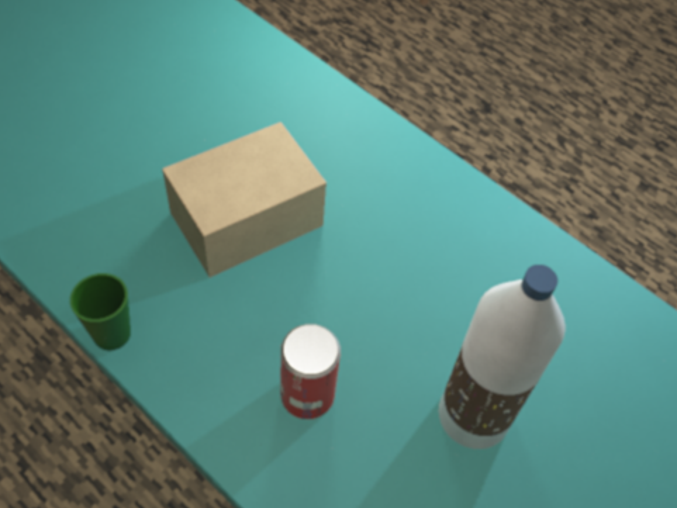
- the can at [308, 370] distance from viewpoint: 86.8 centimeters.
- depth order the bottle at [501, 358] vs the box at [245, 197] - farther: The box.
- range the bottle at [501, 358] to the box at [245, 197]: 41.1 centimeters.
